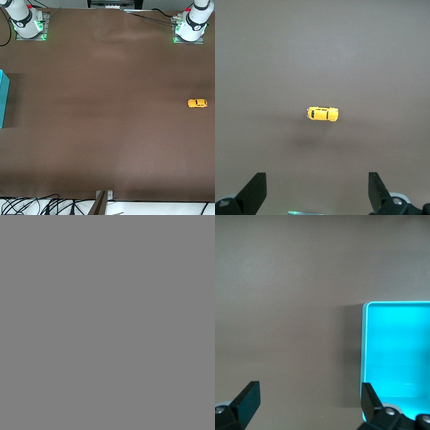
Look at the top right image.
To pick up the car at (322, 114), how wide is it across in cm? 4.5 cm
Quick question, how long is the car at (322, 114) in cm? 10.9 cm
